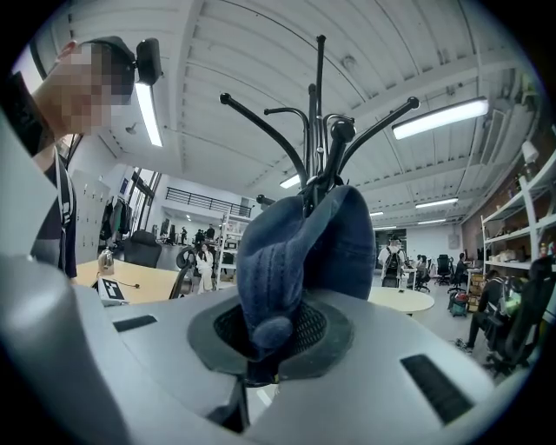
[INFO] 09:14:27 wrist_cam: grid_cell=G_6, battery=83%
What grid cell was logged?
The logged grid cell was G_6.
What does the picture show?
A dark blue cap-like fabric item hangs on a black coat rack in a large workspace, seen past a grey gripper.
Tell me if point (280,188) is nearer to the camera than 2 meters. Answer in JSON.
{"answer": false}
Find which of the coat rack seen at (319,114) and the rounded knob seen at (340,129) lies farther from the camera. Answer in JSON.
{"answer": "coat rack"}
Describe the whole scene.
A wide-angle view shows a large indoor workspace with a white ceiling and long bright lights. In front, a dark blue fabric item hangs on a black rack with several arms, just beyond a grey gripper. A person stands at the left, with tables, shelves and more people in the background.
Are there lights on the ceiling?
Yes, there are.
